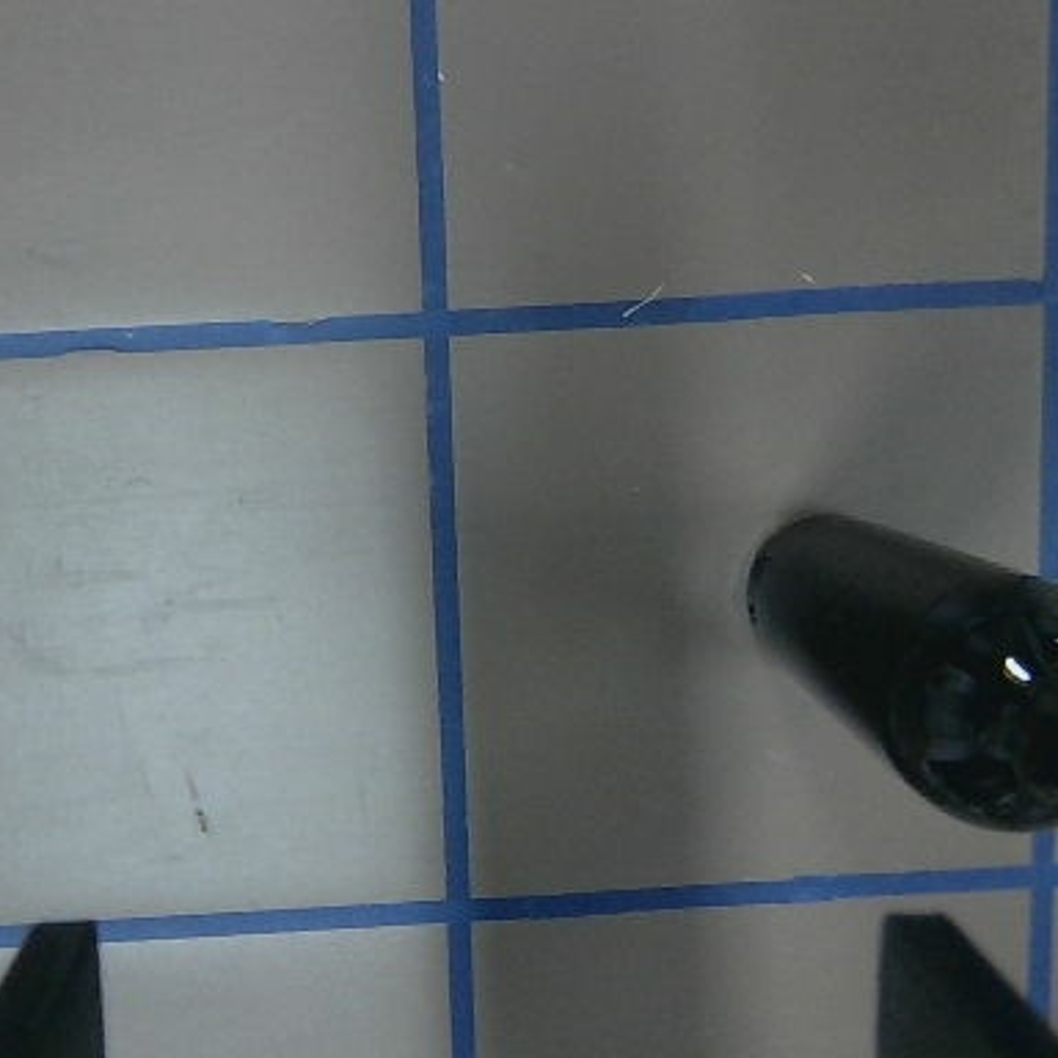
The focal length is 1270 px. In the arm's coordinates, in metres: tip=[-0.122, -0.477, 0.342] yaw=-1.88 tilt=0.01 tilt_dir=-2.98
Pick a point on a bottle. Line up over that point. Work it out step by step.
Bottle: pixel (996, 684)
Spot straight below the gripper: (410, 535)
Gap right in the picture ≈ 0.150 m
Gap up in the picture ≈ -0.015 m
Picture right, in the arm's axes = (cos(yaw), sin(yaw)) = (cos(-1.88), sin(-1.88)) = (-0.304, -0.953)
Picture up, in the arm's axes = (-sin(yaw), cos(yaw)) = (0.953, -0.304)
Move = gap right * picture right + gap up * picture up = 0.150 * (-0.304, -0.953) + (-0.015) * (0.953, -0.304) = (-0.060, -0.138) m
New position = tip + move = (-0.122, -0.477) + (-0.060, -0.138) = (-0.182, -0.615) m
Length of the move = sqrt((-0.060)^2 + (-0.138)^2) = 0.150 m
Lined up to begin with (within 0.02 m)? 0.150 >= 0.02, so no
